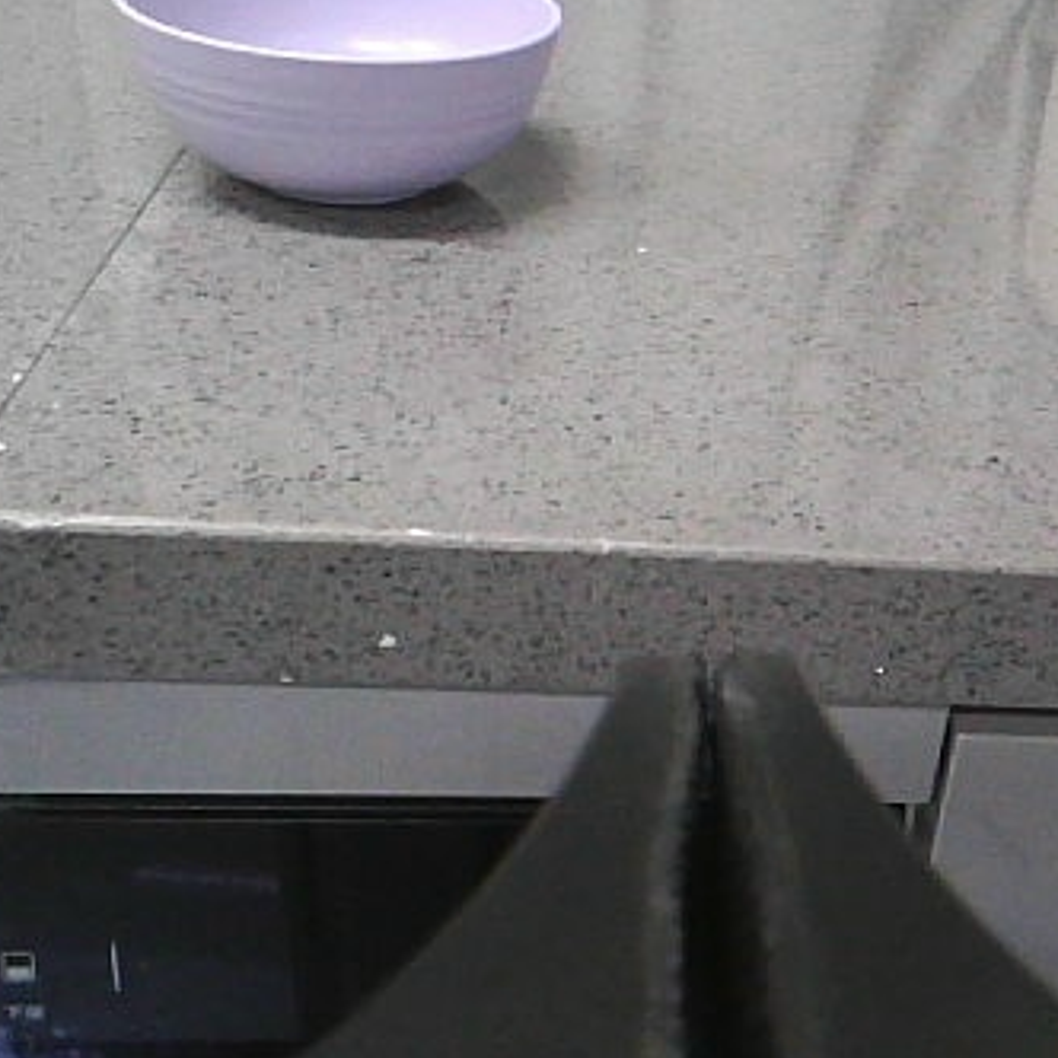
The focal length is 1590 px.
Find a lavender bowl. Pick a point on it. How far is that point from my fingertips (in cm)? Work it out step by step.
Where the fingertips would meet: pixel (719, 776), depth ≈ 12.0 cm
Lavender bowl: pixel (329, 74), depth ≈ 43.8 cm
Forward = object depth - fingertip depth = 43.8 - 12.0 = 31.8 cm
Right of the fingertips ≈ -10.7 cm
Down from the fingertips ≈ -11.4 cm
Total distance = √(forward² + right² + down²) = √(31.8² + (-10.7)² + (-11.4)²) = 35.4 cm
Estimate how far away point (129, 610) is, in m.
0.340
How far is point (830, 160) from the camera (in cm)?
58.6
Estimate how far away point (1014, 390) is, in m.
0.430
